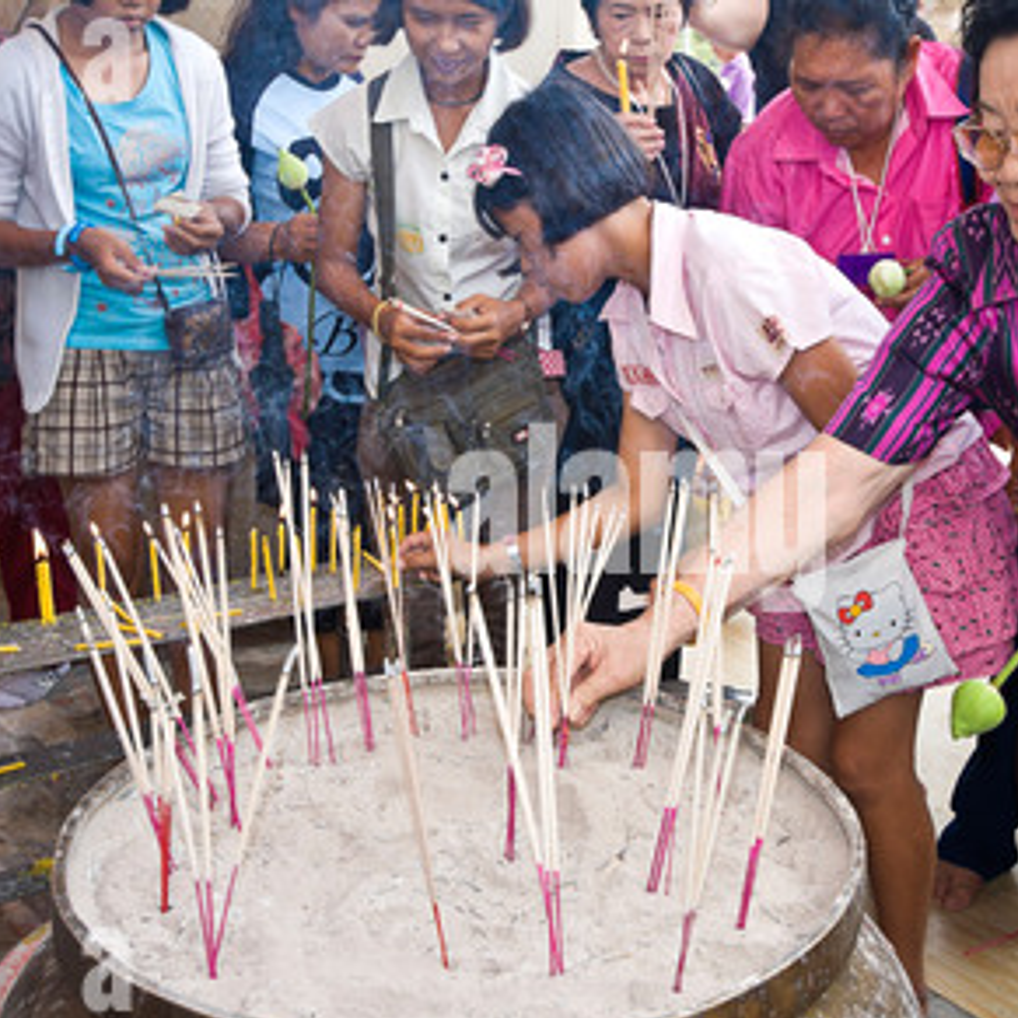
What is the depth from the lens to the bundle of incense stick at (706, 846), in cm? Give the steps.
Edges: (740, 704), (673, 987)
Actual size across the line of sight: about 23.9 cm
Apparent size = sqrt((740 - 673)^2 + (987 - 704)^2) = 291 px
Focal length: about 1420 px
Depth = focal length * actual size / apparent size = 1420 * 23.9 / 291 = 116.6 cm
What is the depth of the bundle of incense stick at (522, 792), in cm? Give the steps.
Edges: (474, 592), (559, 975)
Actual size across the line of sight: about 31.4 cm
Apparent size = sqrt((559 - 474)^2 + (975 - 592)^2) = 392 px
Depth = focal length * actual size / apparent size = 1420 * 31.4 / 392 = 113.7 cm
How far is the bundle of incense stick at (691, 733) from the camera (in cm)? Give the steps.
Edges: (719, 566), (660, 893)
Actual size across the line of sight: about 29.7 cm
Apparent size = sqrt((719 - 660)^2 + (893 - 566)^2) = 332 px
Depth = focal length * actual size / apparent size = 1420 * 29.7 / 332 = 127.0 cm
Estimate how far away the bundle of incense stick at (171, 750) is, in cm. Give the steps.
Edges: (92, 527), (218, 978)
Actual size across the line of sight: about 40.1 cm
Apparent size = sqrt((218 - 92)^2 + (978 - 527)^2) = 468 px
Depth = focal length * actual size / apparent size = 1420 * 40.1 / 468 = 121.7 cm
